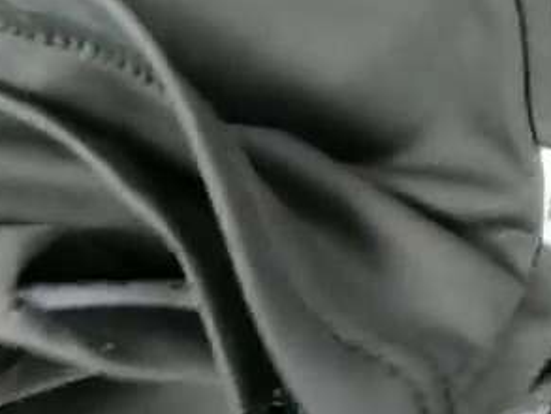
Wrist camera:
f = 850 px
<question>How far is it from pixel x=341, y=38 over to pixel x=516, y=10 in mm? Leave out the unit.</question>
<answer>32</answer>
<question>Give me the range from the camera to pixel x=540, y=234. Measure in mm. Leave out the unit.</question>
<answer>159</answer>
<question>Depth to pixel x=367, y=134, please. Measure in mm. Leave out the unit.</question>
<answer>162</answer>
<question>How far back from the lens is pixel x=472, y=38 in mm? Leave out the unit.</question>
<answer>155</answer>
